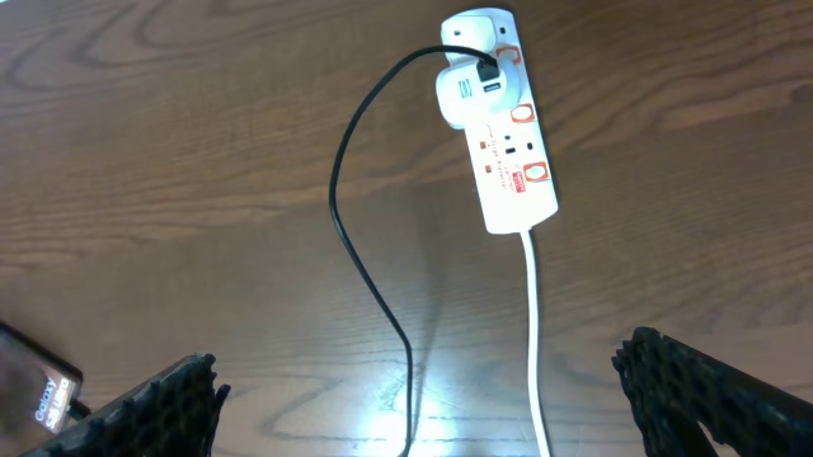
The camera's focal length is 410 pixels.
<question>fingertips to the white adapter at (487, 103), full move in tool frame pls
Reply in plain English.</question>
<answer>Along the gripper's own axes, the white adapter at (487, 103) is offset from the fingertips by 2.7 inches to the right, 0.9 inches up and 11.0 inches forward.</answer>
